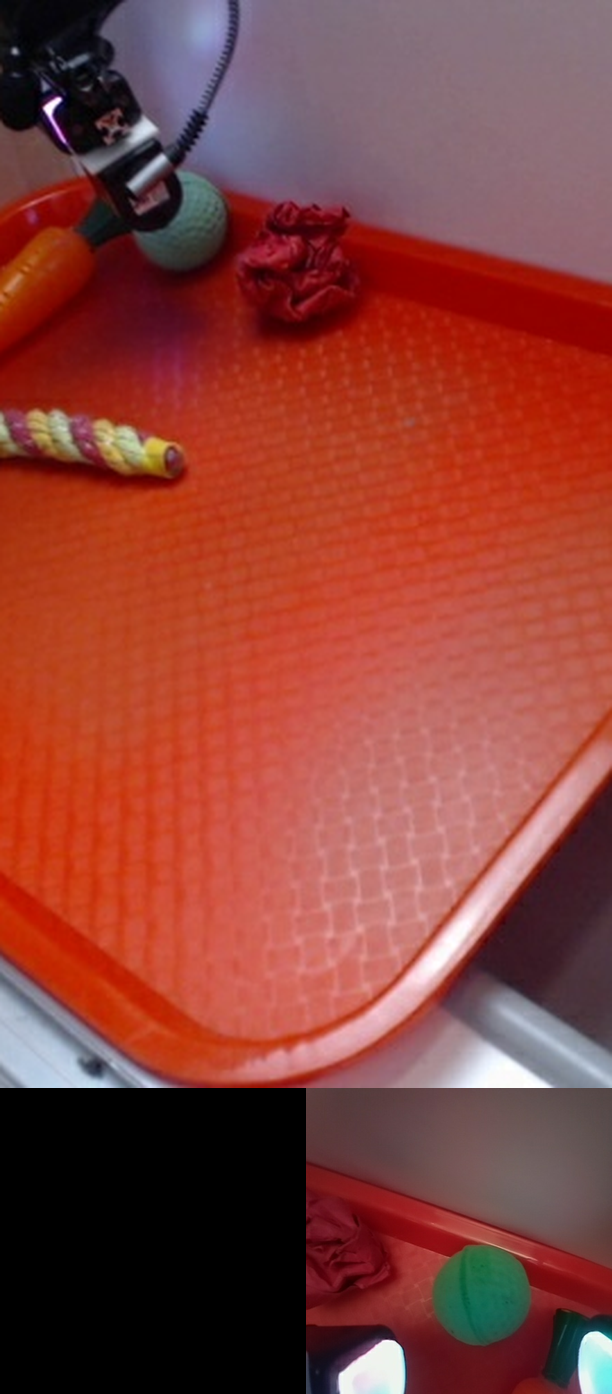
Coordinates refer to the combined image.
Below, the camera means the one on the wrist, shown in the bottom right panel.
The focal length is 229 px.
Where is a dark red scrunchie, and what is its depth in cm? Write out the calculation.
Location: (320, 1250)
Edge pixels: (331, 1197), (331, 1299)
Span in the image = 1299 − 1197 = 102 px
Actual span ≈ 4.3 cm
Distance = focal length × actual span ÷ span in the image = 229 × 4.3 ÷ 102 = 9.7 cm
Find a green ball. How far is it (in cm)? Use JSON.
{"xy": [482, 1294], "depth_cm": 8.3}
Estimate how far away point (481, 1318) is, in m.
0.083
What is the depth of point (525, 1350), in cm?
11.7
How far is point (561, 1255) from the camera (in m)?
0.117
